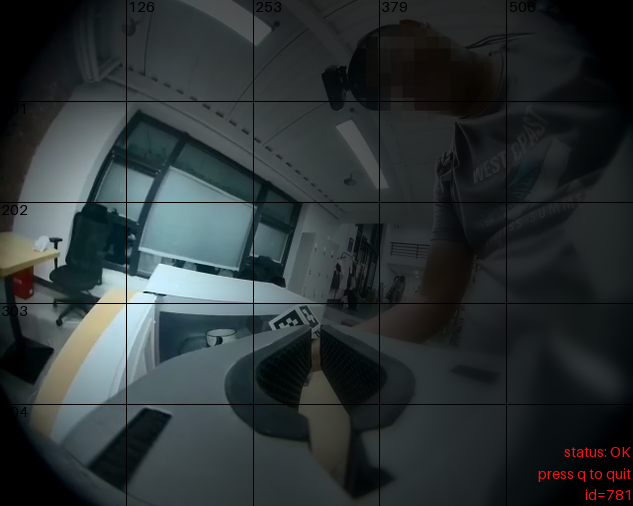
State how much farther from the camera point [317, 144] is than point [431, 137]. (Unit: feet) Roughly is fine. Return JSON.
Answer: {"estimate_ft": 2}
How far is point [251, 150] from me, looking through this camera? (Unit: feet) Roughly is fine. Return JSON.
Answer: {"estimate_ft": 7}
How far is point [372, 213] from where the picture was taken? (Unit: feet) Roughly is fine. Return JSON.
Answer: {"estimate_ft": 12}
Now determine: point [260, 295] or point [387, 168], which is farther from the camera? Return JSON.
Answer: {"estimate": "point [387, 168]"}
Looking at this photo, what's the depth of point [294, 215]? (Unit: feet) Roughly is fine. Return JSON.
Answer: {"estimate_ft": 11}
